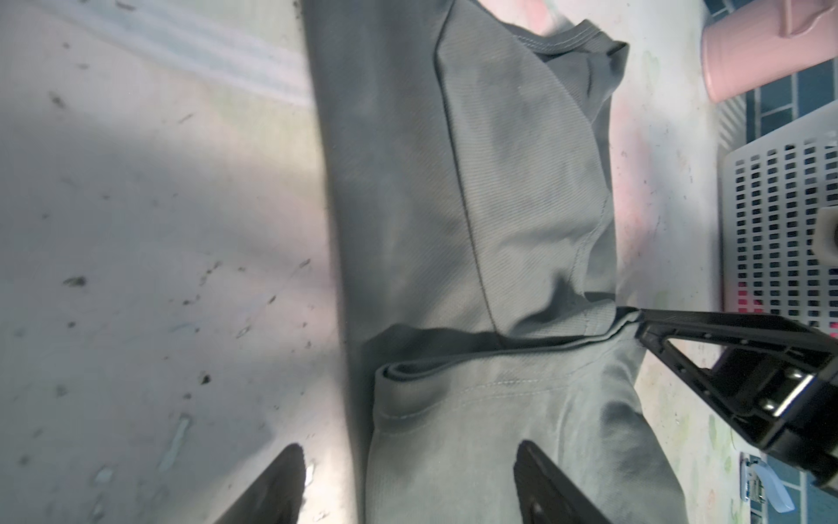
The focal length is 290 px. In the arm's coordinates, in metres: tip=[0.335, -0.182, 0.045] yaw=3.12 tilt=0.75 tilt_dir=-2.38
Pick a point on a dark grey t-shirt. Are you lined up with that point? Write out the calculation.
Dark grey t-shirt: at (522, 181)
Where the gripper would land if lowered vertically: (370, 426)
Offset right in the picture ≈ 0.078 m
Offset up in the picture ≈ 0.102 m
Picture right, in the arm's axes = (cos(yaw), sin(yaw)) = (cos(3.12), sin(3.12)) = (-1.000, 0.022)
Picture up, in the arm's axes = (-sin(yaw), cos(yaw)) = (-0.022, -1.000)
Move = offset right * picture right + offset up * picture up = 0.078 * (-1.000, 0.022) + 0.102 * (-0.022, -1.000) = (-0.080, -0.100) m
New position = tip + move = (0.335, -0.182) + (-0.080, -0.100) = (0.255, -0.282) m
Distance to move = sqrt((-0.080)^2 + (-0.100)^2) = 0.128 m
Lined up (within 0.02 m)? 0.128 >= 0.02, so no
